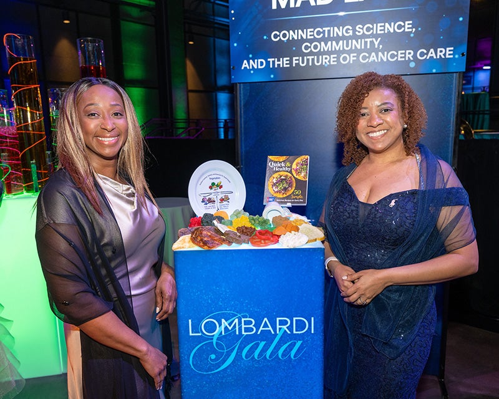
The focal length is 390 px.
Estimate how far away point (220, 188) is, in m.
1.67
